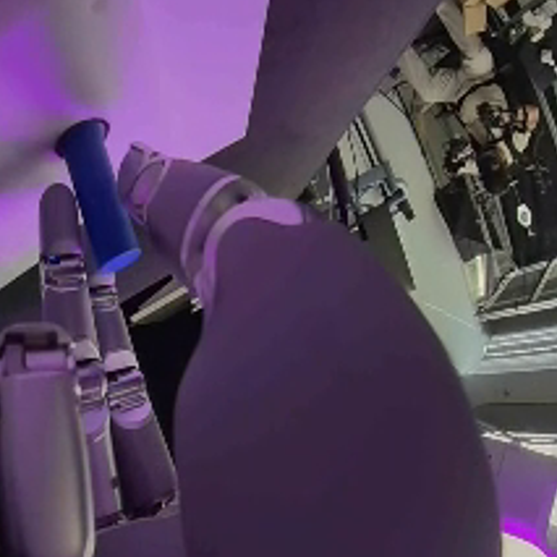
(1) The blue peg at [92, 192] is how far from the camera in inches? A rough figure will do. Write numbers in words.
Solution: Four inches
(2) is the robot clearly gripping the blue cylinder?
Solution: Can't say for sure, it's between the robot's digits but firm contact isn't clear.
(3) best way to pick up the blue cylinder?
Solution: Close the digits gently around its sides, below the wider rim, and keep it aligned as you lift.
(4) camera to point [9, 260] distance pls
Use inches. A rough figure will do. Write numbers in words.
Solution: Six inches
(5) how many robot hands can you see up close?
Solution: Just one
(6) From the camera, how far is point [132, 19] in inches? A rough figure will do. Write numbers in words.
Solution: Three inches
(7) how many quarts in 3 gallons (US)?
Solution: 3 US gallons is 12 quarts.
